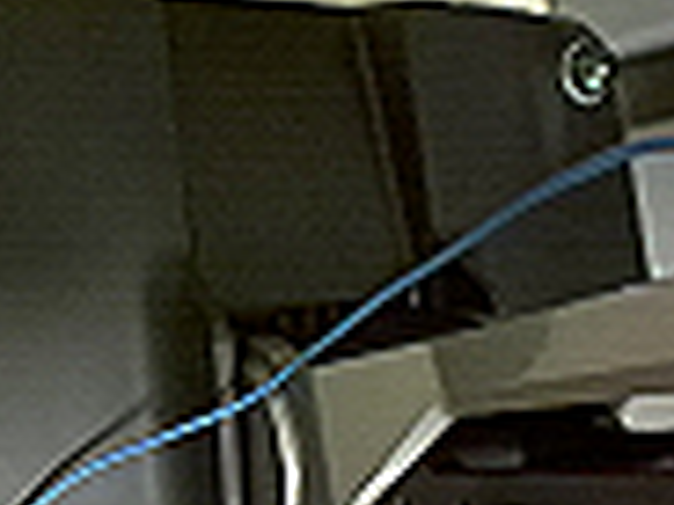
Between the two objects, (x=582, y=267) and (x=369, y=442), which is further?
(x=582, y=267)

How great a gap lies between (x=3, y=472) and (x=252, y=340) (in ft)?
0.51

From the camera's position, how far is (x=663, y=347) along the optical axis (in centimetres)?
23.4

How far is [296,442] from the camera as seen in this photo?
0.35m

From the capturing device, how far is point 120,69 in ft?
1.31

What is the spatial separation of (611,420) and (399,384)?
8.9 cm

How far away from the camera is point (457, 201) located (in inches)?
20.58

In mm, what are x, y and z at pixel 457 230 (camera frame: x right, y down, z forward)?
(87, -16, 517)

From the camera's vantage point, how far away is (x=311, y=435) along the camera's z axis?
34.4 centimetres

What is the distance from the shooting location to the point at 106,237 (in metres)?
0.38

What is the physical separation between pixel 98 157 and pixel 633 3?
2.533 ft

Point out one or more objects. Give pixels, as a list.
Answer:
- thin blue cable (421, 274)

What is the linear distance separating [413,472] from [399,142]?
0.28 metres

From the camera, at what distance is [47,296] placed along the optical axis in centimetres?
36.0

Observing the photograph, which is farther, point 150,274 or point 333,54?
point 333,54

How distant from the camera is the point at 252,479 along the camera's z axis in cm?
36.1

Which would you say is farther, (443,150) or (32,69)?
(443,150)

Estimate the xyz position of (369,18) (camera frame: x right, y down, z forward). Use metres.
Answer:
(0.024, -0.186, 0.544)
